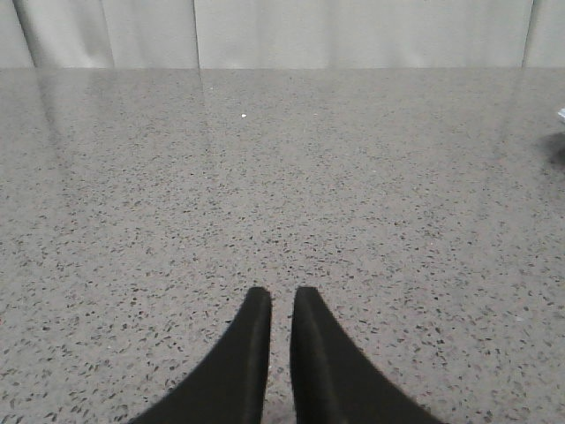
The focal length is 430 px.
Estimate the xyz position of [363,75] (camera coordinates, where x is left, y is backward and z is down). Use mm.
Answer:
(-104, -565, -154)

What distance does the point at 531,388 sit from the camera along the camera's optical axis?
16.8cm

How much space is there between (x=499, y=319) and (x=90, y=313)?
0.188 m

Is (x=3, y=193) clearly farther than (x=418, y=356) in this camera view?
Yes

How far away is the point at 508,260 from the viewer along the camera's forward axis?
23.5cm

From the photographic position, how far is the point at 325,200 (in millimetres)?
291

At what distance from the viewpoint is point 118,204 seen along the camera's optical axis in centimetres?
29.1

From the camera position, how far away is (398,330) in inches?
7.61

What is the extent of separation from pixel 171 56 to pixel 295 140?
0.313m

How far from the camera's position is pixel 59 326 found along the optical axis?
19.9cm

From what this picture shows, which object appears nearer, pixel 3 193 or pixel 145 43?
pixel 3 193

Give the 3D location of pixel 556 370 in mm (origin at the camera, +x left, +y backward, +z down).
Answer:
(-109, -174, 70)

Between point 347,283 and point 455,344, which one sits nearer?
point 455,344

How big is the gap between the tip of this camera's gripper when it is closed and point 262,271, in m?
0.113

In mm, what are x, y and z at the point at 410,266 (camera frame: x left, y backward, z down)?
(-68, -231, 38)

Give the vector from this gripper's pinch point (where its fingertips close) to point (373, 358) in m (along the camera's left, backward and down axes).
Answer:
(-0.038, -0.065, 0.035)

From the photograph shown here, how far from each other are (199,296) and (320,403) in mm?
154

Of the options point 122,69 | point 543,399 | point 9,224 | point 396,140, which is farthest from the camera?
point 122,69

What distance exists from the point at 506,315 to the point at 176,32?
0.531m

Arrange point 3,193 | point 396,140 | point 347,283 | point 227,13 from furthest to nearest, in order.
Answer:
point 227,13 > point 396,140 > point 3,193 > point 347,283

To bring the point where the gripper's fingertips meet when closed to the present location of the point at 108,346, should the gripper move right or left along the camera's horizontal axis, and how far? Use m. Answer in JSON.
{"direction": "left", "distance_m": 0.075}

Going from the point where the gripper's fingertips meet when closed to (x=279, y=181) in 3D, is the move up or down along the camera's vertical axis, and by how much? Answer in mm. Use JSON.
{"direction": "up", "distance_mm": 43}

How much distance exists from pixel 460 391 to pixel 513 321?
51mm

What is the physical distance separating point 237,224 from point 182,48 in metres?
0.410

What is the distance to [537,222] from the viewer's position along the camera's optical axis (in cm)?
26.6

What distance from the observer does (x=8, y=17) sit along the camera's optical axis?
600 millimetres

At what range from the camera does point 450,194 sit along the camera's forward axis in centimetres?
29.5
